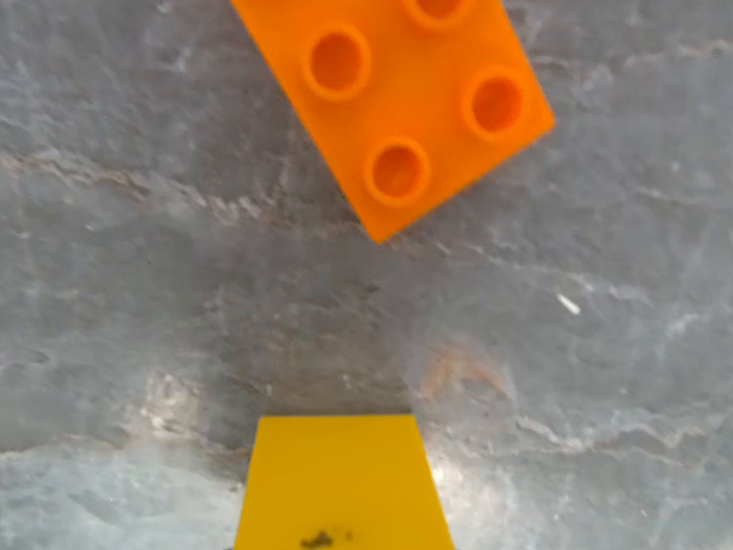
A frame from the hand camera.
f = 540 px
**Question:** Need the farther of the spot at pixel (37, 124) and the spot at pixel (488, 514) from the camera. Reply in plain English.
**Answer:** The spot at pixel (488, 514) is the more distant one.

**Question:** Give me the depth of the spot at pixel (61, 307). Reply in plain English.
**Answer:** It's roughly 98 mm from the lens.

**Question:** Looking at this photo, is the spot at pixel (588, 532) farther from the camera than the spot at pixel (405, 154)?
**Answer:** Yes

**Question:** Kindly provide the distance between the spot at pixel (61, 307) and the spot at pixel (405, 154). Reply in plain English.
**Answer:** 70 mm

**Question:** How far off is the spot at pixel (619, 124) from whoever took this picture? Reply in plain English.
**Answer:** Estimated at 99 mm.

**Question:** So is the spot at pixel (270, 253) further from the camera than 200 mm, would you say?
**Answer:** No

